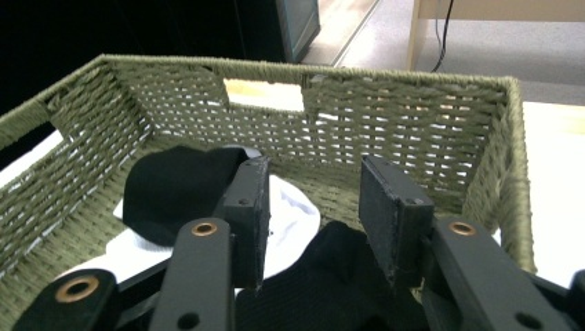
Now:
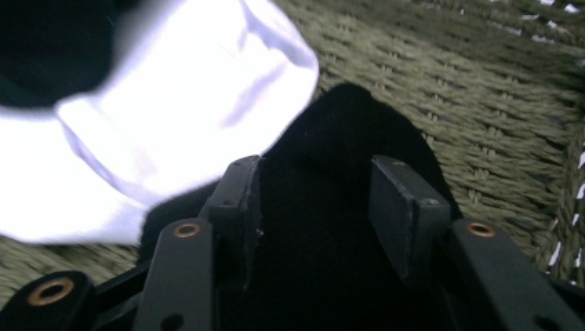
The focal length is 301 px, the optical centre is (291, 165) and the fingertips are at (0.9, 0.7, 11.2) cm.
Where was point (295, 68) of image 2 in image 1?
[307, 215]
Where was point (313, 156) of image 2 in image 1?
[322, 262]
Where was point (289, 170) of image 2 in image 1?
[308, 270]
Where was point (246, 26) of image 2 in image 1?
[280, 197]
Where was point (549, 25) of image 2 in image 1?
[439, 182]
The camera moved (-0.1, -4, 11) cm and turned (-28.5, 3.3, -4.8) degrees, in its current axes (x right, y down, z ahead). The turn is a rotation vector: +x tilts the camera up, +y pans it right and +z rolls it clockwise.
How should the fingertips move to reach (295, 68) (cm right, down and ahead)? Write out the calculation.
Same point in image 1: (307, 215)
Lens distortion: small
With the camera's turn undone = (307, 215) rotated by (28.5, -3.3, 4.8) degrees = (292, 62)
Shift in y = 62 - 68 = -6 px, too small to triangulate
Depth by eye ≈ 14.2 cm
Right of the camera = (x - centre x) × depth / focal length = (295 - 291) × 14.2 / 301 = 0.2 cm
Down from the camera = (y - centre y) × depth / focal length = (68 - 165) × 14.2 / 301 = -4.6 cm
Offset = (right, down, depth) - fingertips = (0.2, -4.6, 14.2) - (0.9, 0.7, 11.2) = (-0.7, -5.3, 3.0) cm
Is that point where the fingertips would close? no
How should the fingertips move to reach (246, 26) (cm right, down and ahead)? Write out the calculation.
Same point in image 1: (280, 197)
Lens distortion: small
With the camera's turn undone = (280, 197) rotated by (28.5, -3.3, 4.8) degrees = (265, 39)
Shift in x = 265 - 246 = 19 px
Pixels from centre = 265 - 291 = -26 px
Depth = (focal length × move right - pixels from centre × move ahead) / shift = (301 × (-0.1) - (-26) × 11) / 19 = (-30.1 - (-286)) / 19 = 255.9 / 19 = 13.5 cm
Right of the camera = (x - centre x) × depth / focal length = (246 - 291) × 13.5 / 301 = -2.0 cm
Down from the camera = (y - centre y) × depth / focal length = (26 - 165) × 13.5 / 301 = -6.2 cm
Offset = (right, down, depth) - fingertips = (-2.0, -6.2, 13.5) - (0.9, 0.7, 11.2) = (-2.9, -6.9, 2.3) cm
Is that point where the fingertips would close? no
